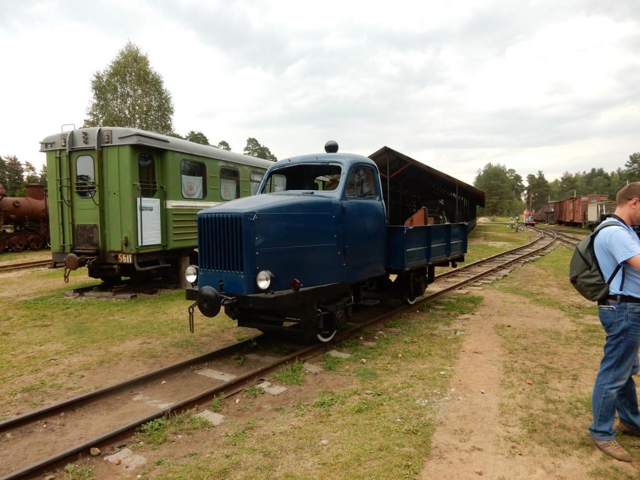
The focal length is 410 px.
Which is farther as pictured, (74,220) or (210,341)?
(74,220)

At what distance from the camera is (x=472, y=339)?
6.54 m

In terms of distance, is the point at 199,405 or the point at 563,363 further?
the point at 563,363

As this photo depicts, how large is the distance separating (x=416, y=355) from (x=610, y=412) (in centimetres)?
260

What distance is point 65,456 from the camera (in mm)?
3275

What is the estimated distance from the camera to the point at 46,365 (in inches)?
215

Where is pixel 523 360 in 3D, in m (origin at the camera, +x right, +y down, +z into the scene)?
(2.79, 1.65, 5.58)

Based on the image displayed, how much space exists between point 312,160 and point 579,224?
45.3m

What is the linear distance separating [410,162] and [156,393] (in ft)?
39.6

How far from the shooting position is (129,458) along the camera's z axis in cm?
337

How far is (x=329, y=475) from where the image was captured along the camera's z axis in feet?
10.3

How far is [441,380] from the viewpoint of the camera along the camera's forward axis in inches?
193

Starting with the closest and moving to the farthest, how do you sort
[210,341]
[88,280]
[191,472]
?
1. [191,472]
2. [210,341]
3. [88,280]

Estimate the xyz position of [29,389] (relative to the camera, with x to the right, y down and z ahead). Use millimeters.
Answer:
(-3374, 1732, 4734)

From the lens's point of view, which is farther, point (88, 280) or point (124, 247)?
point (88, 280)

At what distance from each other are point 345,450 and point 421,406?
1164mm

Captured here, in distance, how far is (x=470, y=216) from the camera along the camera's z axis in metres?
29.4

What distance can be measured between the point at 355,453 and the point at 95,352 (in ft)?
14.4

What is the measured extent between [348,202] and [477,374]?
9.47 ft

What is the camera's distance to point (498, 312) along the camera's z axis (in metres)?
8.24

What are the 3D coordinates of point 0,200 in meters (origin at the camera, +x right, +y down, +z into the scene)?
(-14.62, -1.82, 18.67)

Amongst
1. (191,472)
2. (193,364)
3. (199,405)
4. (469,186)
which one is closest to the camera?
(191,472)

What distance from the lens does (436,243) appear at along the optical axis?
8.48m
